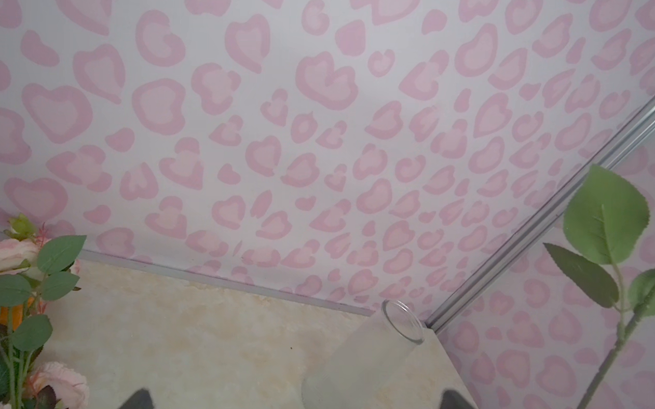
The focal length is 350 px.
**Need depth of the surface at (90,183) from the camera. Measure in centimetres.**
46.2 centimetres

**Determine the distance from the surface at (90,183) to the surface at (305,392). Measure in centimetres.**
42.8 centimetres

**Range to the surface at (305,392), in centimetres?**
53.1 centimetres

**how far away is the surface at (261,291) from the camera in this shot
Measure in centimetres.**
66.0 centimetres

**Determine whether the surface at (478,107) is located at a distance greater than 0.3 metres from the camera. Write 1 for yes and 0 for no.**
1

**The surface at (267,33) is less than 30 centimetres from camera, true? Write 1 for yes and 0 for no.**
0

